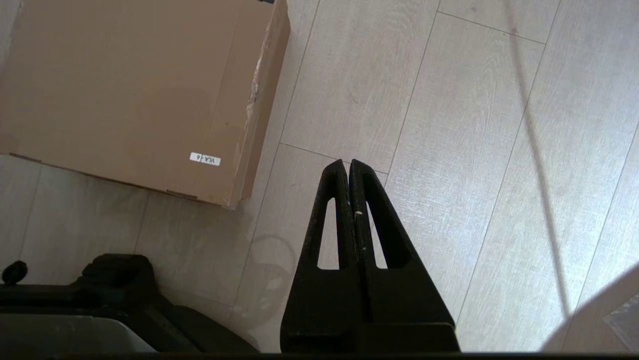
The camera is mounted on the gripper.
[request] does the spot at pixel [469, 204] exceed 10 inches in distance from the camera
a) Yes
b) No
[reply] a
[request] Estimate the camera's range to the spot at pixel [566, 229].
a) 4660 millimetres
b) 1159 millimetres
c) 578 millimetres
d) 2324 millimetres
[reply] c
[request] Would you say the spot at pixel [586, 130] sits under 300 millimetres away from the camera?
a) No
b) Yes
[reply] a
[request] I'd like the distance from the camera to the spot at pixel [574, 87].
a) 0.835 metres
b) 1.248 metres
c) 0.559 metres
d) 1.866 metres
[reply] c
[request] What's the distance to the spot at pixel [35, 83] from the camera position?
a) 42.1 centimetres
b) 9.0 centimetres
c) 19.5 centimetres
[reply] a
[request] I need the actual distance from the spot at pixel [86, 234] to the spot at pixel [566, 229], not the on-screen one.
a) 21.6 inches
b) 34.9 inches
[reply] b
